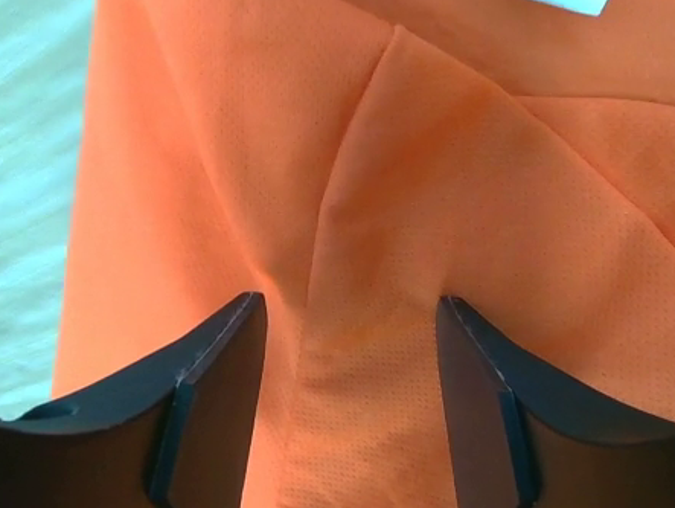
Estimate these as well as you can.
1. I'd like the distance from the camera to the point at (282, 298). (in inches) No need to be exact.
6 in.
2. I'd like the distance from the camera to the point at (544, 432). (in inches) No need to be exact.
3 in.
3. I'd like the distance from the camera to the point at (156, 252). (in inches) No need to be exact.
7 in.
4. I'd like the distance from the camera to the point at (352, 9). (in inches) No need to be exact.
5 in.
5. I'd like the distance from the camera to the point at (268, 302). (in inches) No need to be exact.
6 in.
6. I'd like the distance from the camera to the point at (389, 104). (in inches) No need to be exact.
5 in.
